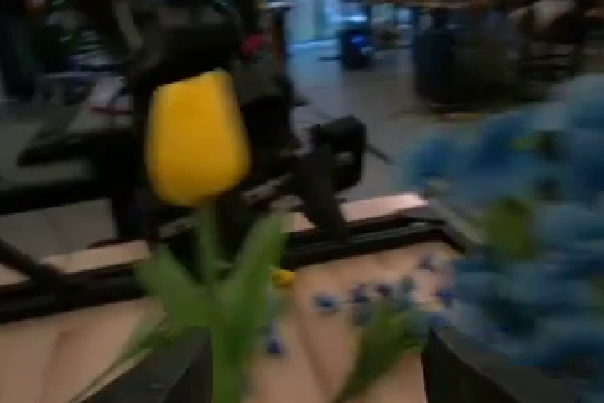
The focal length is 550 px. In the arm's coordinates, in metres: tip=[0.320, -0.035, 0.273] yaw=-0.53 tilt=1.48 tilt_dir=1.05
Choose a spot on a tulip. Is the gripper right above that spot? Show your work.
Tulip: at (195, 135)
Going straight down, the gripper lands: below the picture
Offset right in the picture ≈ -0.040 m
Offset up in the picture ≈ 0.125 m
Picture right, in the arm's axes = (cos(yaw), sin(yaw)) = (cos(-0.53), sin(-0.53)) = (0.863, -0.506)
Picture up, in the arm's axes = (-sin(yaw), cos(yaw)) = (0.506, 0.863)
Move = offset right × picture right + offset up × picture up = -0.040 × (0.863, -0.506) + 0.125 × (0.506, 0.863) = (0.029, 0.128) m
Target = tip + move = (0.320, -0.035) + (0.029, 0.128) = (0.349, 0.093) m
Length of the move = √(0.029² + 0.128²) = 0.131 m
Lined up (within 0.02 m)? 0.131 ≥ 0.02, so no
